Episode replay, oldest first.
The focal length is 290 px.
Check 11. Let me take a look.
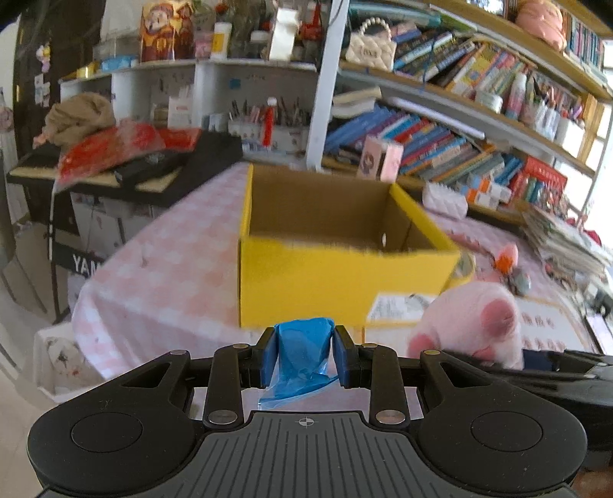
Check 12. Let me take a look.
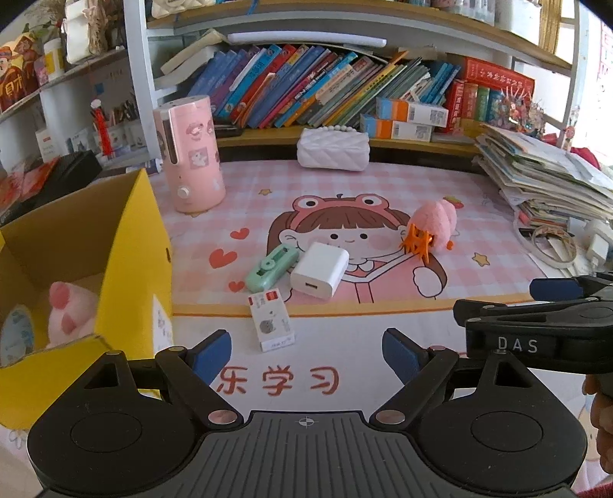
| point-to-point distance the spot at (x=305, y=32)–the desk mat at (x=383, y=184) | 0.337 m |
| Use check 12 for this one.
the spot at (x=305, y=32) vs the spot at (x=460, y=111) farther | The spot at (x=460, y=111) |
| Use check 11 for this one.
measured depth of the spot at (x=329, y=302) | 0.305 m |
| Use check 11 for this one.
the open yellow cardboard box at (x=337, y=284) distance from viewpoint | 0.291 m |
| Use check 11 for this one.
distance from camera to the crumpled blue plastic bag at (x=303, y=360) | 0.132 m |
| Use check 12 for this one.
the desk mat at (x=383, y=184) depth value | 0.460 m |
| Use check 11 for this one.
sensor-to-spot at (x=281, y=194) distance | 0.445 m |
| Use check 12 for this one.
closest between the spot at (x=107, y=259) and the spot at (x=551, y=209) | The spot at (x=107, y=259) |
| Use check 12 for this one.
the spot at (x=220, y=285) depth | 0.293 m |
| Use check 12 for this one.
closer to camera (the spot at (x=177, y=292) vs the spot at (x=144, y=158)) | The spot at (x=177, y=292) |
